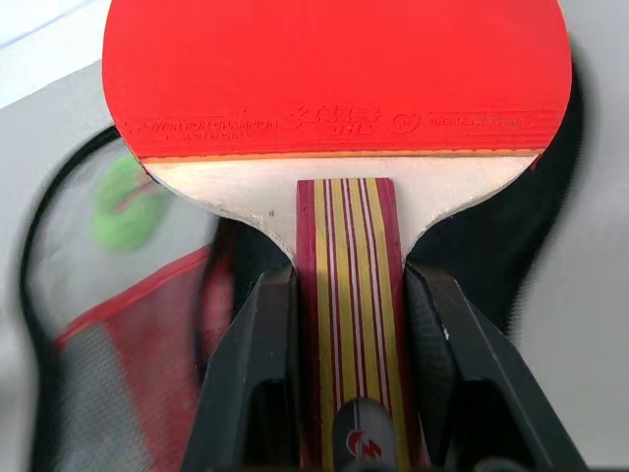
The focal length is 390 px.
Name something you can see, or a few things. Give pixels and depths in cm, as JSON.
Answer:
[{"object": "handle", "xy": [346, 296], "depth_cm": 8.1}]

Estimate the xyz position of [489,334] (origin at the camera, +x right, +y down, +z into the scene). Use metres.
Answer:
(0.030, 0.017, 0.065)

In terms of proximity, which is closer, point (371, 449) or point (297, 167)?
point (371, 449)

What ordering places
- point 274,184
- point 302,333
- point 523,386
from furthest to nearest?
point 274,184 → point 302,333 → point 523,386

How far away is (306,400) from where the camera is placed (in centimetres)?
7.4

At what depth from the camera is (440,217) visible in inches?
4.01

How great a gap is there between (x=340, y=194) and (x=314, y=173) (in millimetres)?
12

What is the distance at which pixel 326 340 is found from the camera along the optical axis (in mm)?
78

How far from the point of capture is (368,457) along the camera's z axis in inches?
2.58

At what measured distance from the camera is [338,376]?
0.075 m

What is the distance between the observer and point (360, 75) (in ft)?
0.365

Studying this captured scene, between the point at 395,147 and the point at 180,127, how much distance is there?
0.061 m

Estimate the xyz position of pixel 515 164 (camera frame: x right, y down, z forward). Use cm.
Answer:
(5.7, -2.0, 10.6)

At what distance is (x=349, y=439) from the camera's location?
0.221ft

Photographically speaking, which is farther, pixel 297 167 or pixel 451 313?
pixel 297 167

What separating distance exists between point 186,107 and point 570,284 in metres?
0.145

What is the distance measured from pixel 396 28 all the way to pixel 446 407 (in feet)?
0.335

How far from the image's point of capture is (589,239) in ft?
0.474
